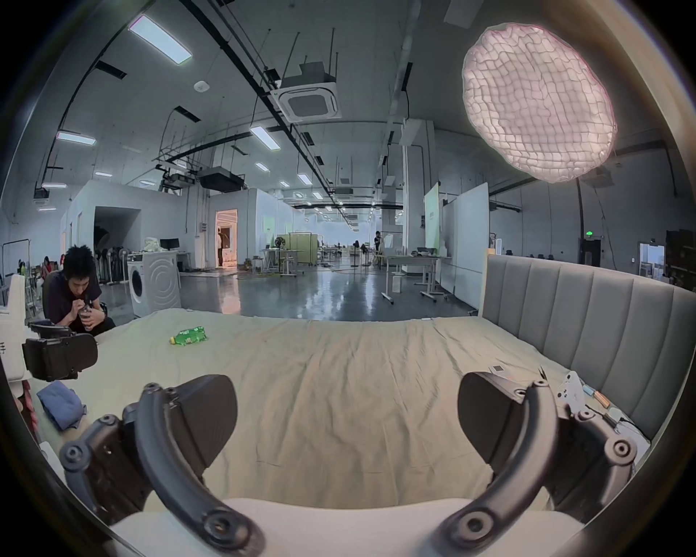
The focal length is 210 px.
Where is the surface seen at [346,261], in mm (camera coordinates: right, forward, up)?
(-65, 6934, 588)

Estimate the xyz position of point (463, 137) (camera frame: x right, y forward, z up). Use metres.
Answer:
(3.846, 5.084, 4.707)

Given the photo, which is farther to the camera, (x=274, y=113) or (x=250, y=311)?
(x=274, y=113)

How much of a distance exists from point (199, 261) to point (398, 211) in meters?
7.427

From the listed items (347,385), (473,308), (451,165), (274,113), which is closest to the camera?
(347,385)

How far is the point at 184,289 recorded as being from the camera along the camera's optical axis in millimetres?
3787

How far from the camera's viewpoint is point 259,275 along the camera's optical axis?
5582 millimetres

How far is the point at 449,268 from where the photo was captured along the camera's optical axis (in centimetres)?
362.1

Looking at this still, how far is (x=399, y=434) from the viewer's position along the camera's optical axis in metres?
0.334

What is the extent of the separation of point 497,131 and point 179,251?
8.488 meters

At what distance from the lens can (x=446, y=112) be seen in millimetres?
4100

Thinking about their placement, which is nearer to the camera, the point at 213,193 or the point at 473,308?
the point at 473,308

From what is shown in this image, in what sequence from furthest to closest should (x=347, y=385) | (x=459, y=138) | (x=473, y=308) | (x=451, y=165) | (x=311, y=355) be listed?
(x=451, y=165) → (x=459, y=138) → (x=473, y=308) → (x=311, y=355) → (x=347, y=385)

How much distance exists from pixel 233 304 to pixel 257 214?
15.035 feet

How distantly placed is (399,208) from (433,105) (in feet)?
12.199

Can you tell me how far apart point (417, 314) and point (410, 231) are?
367.3 cm

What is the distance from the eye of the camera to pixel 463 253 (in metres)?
3.015

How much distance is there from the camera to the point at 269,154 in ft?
19.824

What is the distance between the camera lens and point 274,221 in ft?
24.173

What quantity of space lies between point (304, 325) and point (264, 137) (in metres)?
4.713

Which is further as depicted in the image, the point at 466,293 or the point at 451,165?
the point at 451,165

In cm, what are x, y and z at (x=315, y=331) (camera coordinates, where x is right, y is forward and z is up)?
(-14.2, 88.0, -23.5)

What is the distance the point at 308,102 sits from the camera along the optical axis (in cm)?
248.4
